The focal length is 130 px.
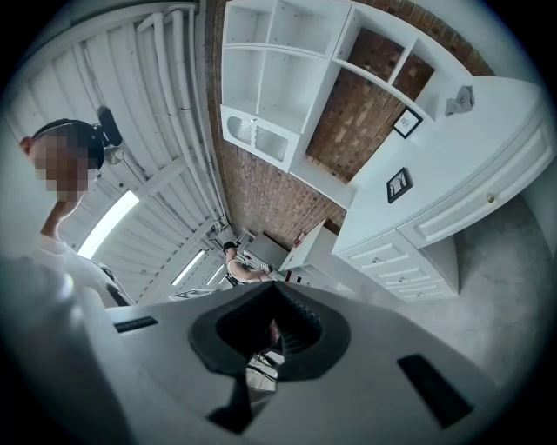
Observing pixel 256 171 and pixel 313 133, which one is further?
pixel 256 171

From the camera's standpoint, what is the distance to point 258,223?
111.71 inches

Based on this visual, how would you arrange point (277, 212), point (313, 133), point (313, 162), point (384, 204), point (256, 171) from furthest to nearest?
point (277, 212), point (256, 171), point (313, 162), point (313, 133), point (384, 204)

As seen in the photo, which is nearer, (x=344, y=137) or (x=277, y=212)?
(x=344, y=137)

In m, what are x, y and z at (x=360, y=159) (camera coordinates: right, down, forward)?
(0.628, -0.445, 0.843)

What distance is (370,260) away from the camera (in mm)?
557

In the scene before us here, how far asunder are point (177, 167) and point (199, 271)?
4.291 m

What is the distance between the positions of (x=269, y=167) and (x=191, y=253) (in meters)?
3.441

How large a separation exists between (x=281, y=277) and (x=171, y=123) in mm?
3085

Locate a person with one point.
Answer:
(237,263)

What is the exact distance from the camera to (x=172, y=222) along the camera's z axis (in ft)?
7.431

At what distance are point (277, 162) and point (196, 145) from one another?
1251 millimetres

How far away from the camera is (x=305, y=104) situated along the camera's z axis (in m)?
0.707

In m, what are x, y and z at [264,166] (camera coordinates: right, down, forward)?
(-0.150, -0.619, 1.493)

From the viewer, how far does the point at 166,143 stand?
1.338m

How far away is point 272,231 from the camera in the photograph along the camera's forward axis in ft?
8.918

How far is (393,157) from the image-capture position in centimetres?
57.4

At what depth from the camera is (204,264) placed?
460.5 cm
